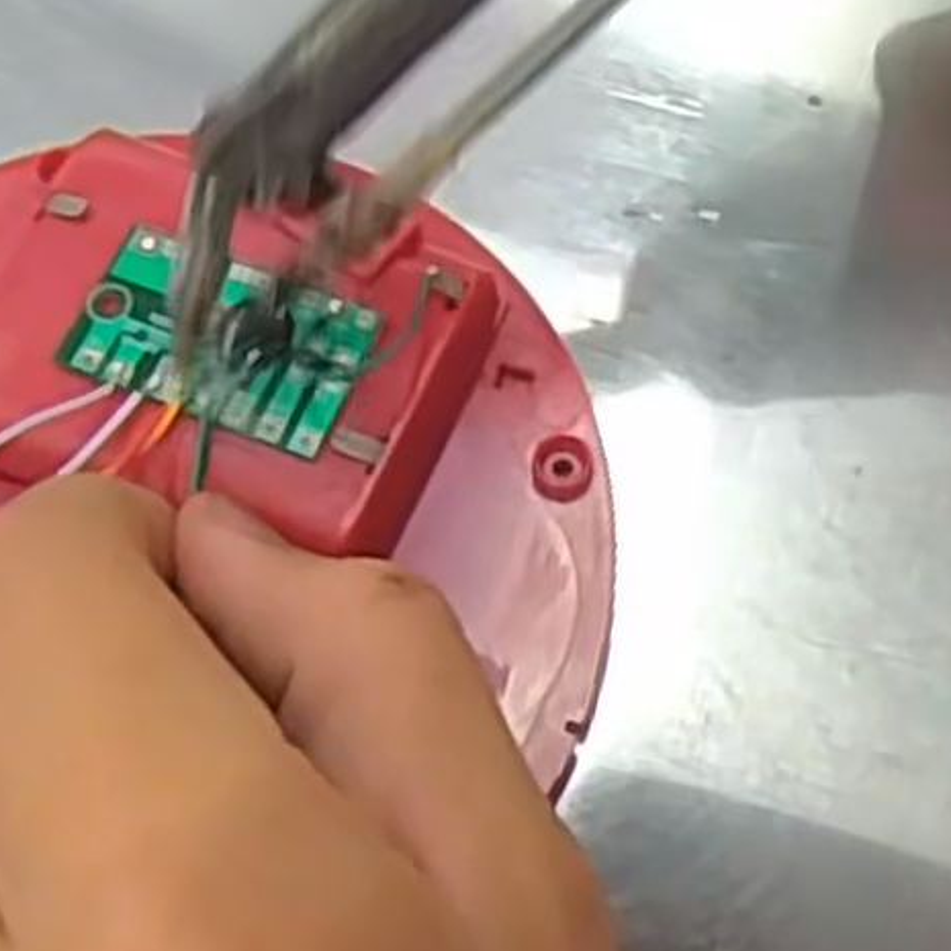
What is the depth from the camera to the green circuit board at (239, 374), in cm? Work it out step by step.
Opposite edges: (89, 292), (355, 390)
Real size across the view ≈ 3.5 cm
Apparent size = √((355 - 89)² + (390 - 292)²) = 283 px
Focal length ≈ 1520 px
Depth = focal length × real size / apparent size = 1520 × 3.5 / 283 = 18.8 cm
